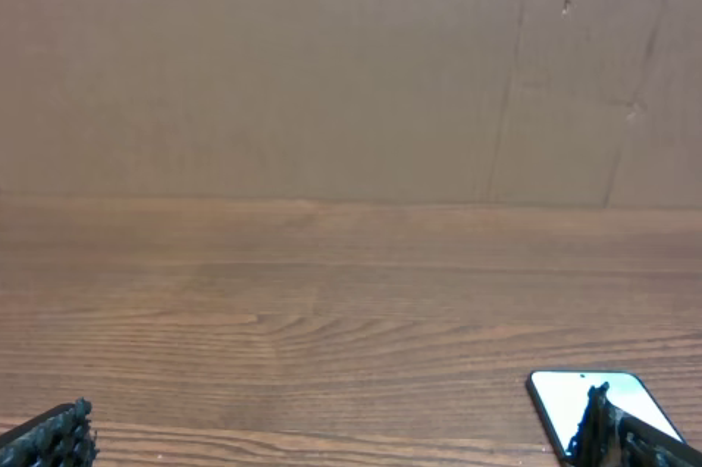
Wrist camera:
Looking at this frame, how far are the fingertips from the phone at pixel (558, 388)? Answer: 28.3 centimetres
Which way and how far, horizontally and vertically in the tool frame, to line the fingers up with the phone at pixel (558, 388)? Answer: right 16.2 centimetres / down 14.6 centimetres
